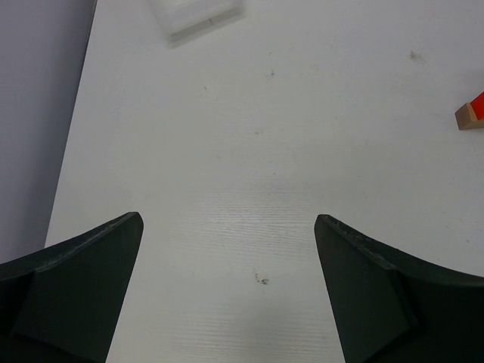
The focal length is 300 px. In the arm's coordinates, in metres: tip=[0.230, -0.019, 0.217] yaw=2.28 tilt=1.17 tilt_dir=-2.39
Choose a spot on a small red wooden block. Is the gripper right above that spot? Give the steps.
Small red wooden block: pixel (470, 116)
Going straight down, the gripper lands at: (251, 250)
Gap right in the image ≈ 0.258 m
Gap up in the image ≈ 0.150 m
Image right, in the arm's axes = (cos(yaw), sin(yaw)) = (cos(2.28), sin(2.28)) = (-0.651, 0.759)
Image up, in the arm's axes = (-sin(yaw), cos(yaw)) = (-0.759, -0.651)
Move = gap right × image right + gap up × image up = 0.258 × (-0.651, 0.759) + 0.150 × (-0.759, -0.651) = (-0.282, 0.098) m
New position = tip + move = (0.230, -0.019) + (-0.282, 0.098) = (-0.052, 0.079) m
Length of the move = √((-0.282)² + 0.098²) = 0.299 m
Lined up (within 0.02 m)? 0.299 ≥ 0.02, so no
